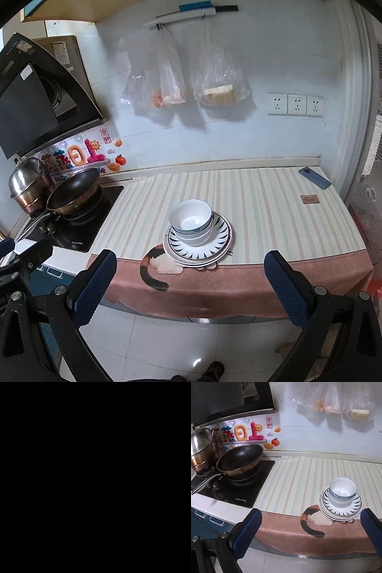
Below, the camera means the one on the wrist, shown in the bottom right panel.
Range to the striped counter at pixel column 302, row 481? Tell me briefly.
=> The striped counter at pixel column 302, row 481 sits about 0.659 m away.
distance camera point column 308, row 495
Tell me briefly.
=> Its depth is about 0.585 m.
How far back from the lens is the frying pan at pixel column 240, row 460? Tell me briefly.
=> Estimated at 0.761 m.
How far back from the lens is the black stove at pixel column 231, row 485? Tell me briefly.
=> Somewhere near 0.695 m.
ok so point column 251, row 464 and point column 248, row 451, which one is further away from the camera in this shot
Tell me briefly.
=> Point column 248, row 451 is the more distant one.
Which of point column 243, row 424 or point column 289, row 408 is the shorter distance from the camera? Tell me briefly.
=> Point column 289, row 408 is nearer the lens.
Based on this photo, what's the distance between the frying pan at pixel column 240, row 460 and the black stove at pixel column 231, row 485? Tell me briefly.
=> Straight line: 0.180 m.
